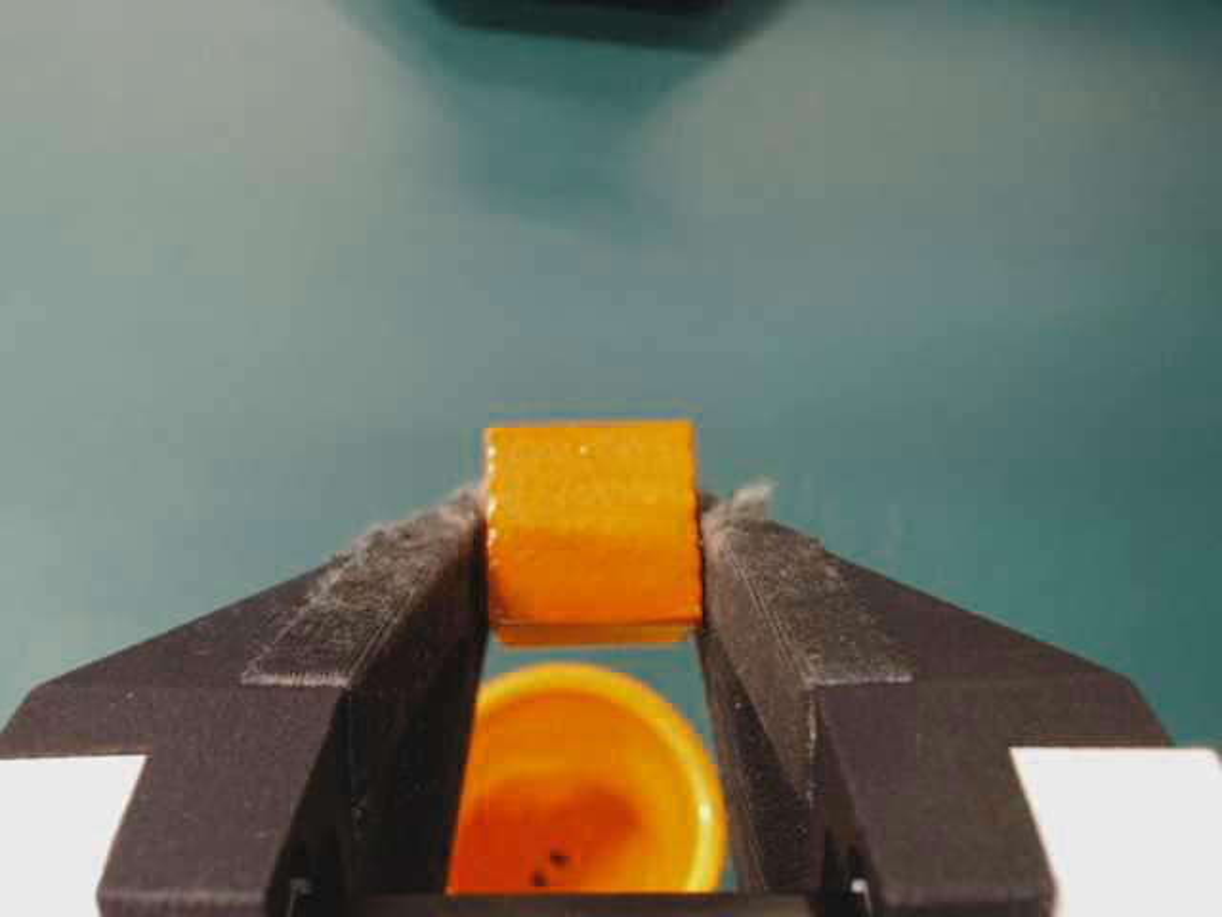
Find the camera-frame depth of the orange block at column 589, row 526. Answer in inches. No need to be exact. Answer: 6 inches
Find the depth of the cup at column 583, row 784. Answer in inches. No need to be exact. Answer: 11 inches
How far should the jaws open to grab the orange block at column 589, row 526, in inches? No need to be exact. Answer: 1 inch
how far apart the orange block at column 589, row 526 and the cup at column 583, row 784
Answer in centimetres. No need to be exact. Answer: 15 centimetres
